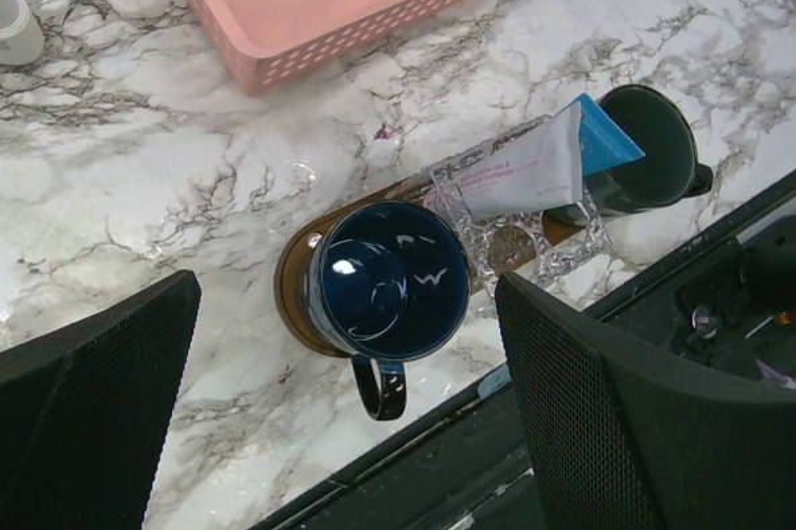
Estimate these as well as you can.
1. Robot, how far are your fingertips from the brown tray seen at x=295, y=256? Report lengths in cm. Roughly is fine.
approx 21cm
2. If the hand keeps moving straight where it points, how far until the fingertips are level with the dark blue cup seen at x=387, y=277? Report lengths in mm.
Approx. 119mm.
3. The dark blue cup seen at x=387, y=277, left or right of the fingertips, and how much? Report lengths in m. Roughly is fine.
0.02m right, roughly.
